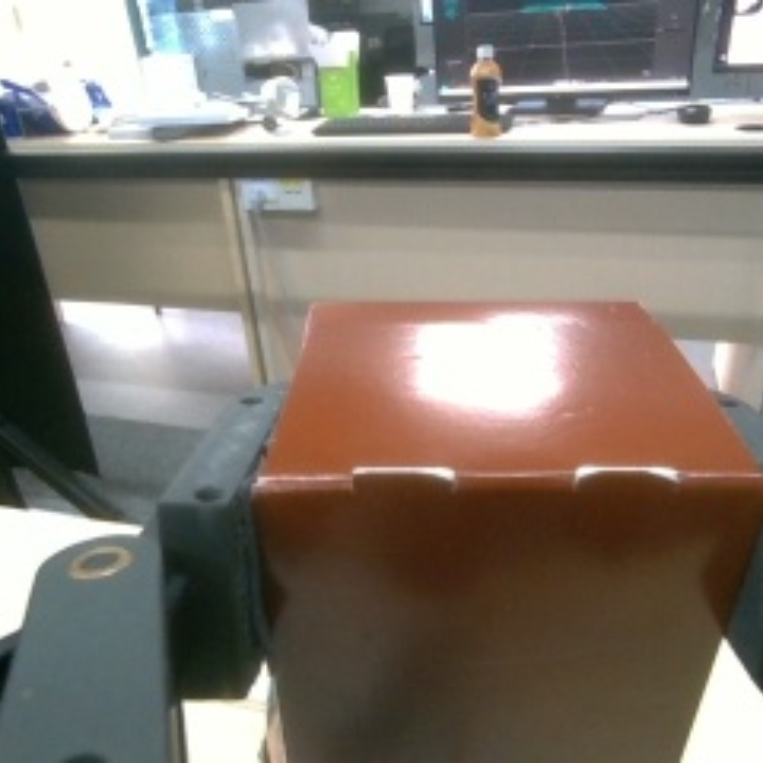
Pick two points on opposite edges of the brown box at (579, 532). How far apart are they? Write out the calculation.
Physical size ≈ 5.3 cm
Endpoints: (259, 532), (758, 532)
Size in pixels = 758 - 259 = 499 px
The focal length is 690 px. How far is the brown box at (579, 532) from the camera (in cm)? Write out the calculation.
Distance from the camera = focal length * physical size / size in pixels = 690 * 5.3 / 499 = 7.3 cm
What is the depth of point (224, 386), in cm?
201.5
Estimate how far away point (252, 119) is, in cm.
167.5
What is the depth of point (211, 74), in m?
3.305
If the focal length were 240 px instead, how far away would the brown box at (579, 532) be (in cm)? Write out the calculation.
Distance from the camera = focal length * physical size / size in pixels = 240 * 5.3 / 499 = 2.5 cm
